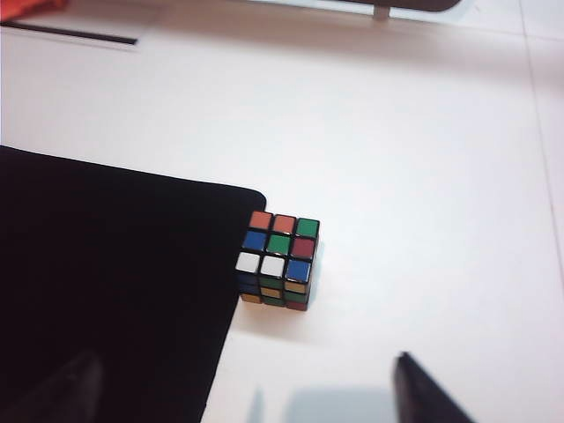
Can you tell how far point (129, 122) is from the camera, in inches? 18.3in.
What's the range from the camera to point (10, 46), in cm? 55.1cm.
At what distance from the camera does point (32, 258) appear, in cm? 36.3cm.
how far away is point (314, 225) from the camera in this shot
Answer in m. 0.318m.
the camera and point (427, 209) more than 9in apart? Yes.
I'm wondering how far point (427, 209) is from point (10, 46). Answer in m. 0.588m.
